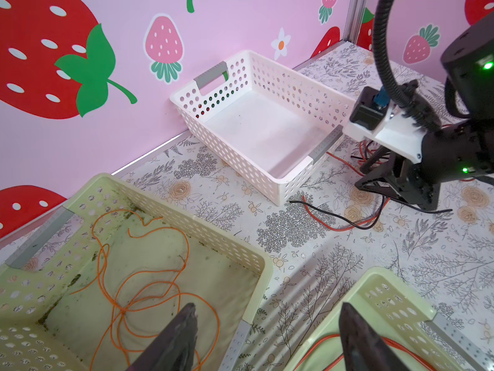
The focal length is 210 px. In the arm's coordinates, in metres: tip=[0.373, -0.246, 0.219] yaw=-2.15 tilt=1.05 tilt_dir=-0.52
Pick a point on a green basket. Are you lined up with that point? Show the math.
Green basket: pixel (44, 326)
Going straight down, the gripper lands at: (282, 331)
Gap right in the picture ≈ -0.329 m
Gap up in the picture ≈ 0.008 m
Picture right, in the arm's axes = (cos(yaw), sin(yaw)) = (cos(-2.15), sin(-2.15)) = (-0.547, -0.837)
Picture up, in the arm's axes = (-sin(yaw), cos(yaw)) = (0.837, -0.547)
Move = gap right × picture right + gap up × picture up = -0.329 × (-0.547, -0.837) + 0.008 × (0.837, -0.547) = (0.187, 0.271) m
Target = tip + move = (0.373, -0.246) + (0.187, 0.271) = (0.560, 0.025) m
Distance to move = √(0.187² + 0.271²) = 0.329 m
Lined up (within 0.02 m)? 0.329 ≥ 0.02, so no
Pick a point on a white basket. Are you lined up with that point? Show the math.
White basket: pixel (270, 120)
Going straight down, the gripper lands at: (282, 331)
Gap right in the picture ≈ -0.012 m
Gap up in the picture ≈ 0.372 m
Picture right, in the arm's axes = (cos(yaw), sin(yaw)) = (cos(-2.15), sin(-2.15)) = (-0.547, -0.837)
Picture up, in the arm's axes = (-sin(yaw), cos(yaw)) = (0.837, -0.547)
Move = gap right × picture right + gap up × picture up = -0.012 × (-0.547, -0.837) + 0.372 × (0.837, -0.547) = (0.318, -0.193) m
Target = tip + move = (0.373, -0.246) + (0.318, -0.193) = (0.691, -0.439) m
Distance to move = √(0.318² + (-0.193)²) = 0.372 m
Lined up (within 0.02 m)? 0.372 ≥ 0.02, so no
